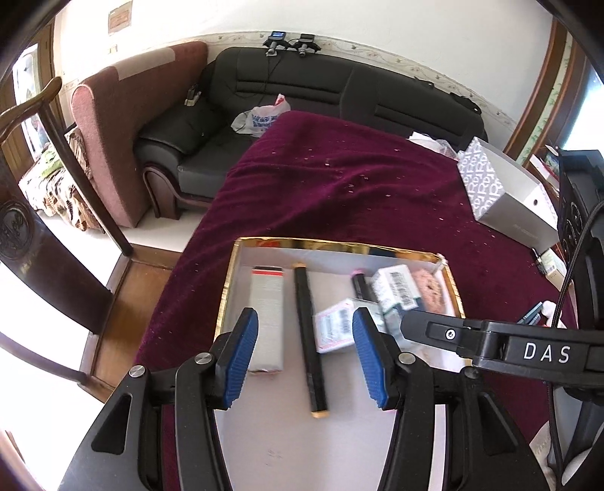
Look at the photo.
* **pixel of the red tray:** Not found.
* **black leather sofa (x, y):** [302, 98]
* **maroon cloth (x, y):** [340, 181]
